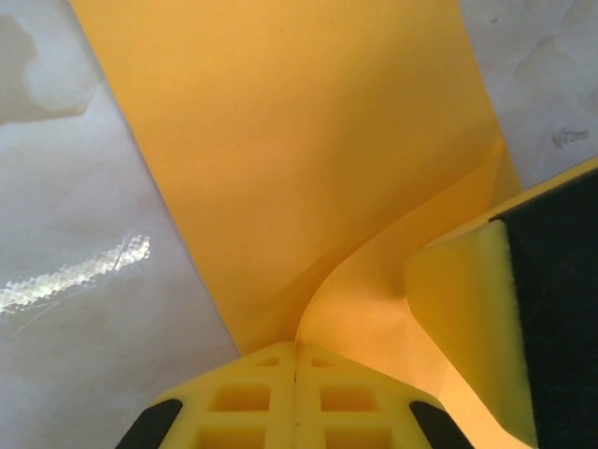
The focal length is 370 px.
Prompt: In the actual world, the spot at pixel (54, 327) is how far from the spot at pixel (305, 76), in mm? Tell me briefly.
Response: 85 millimetres

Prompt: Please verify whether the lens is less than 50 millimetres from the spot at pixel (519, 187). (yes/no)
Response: No

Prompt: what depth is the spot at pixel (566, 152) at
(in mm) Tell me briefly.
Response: 115 millimetres.

